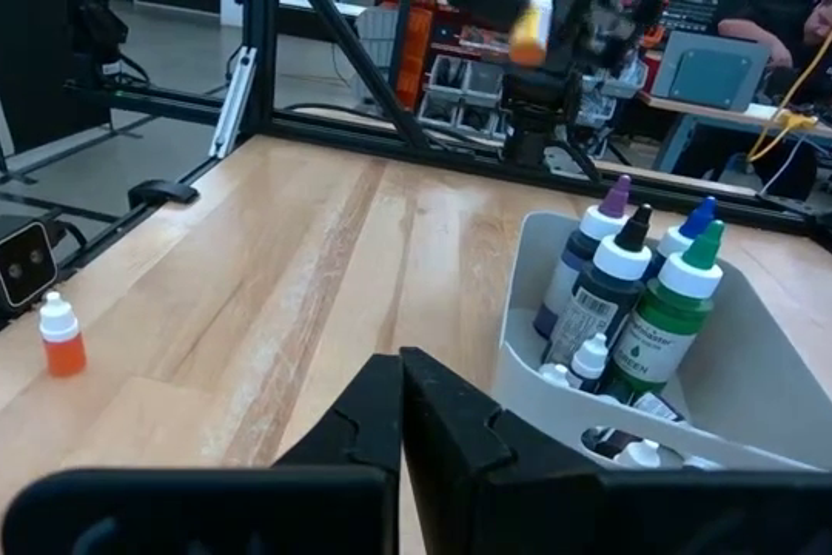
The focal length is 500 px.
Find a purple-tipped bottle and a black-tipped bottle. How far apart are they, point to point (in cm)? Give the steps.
Purple-tipped bottle: pixel (603, 221), depth ≈ 31.1 cm
Black-tipped bottle: pixel (606, 292), depth ≈ 28.3 cm
Offset in the image plane ≈ 4.5 cm
Depth offset = 31.1 − 28.3 = 2.8 cm
Total distance = √(offset in the image plane² + depth offset²) = √(4.5² + 2.8²) = 5.3 cm
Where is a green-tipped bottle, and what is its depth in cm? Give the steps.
Location: (675, 307)
Edge pixels: (631, 385), (720, 222)
Size in the image = √((720 − 631)² + (385 − 222)²) = 186 px
Real size ≈ 10.3 cm
Distance = focal length × real size / size in the image = 500 × 10.3 / 186 = 27.7 cm
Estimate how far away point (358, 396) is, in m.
0.080
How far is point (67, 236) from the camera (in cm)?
37.1
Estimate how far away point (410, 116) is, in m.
0.640
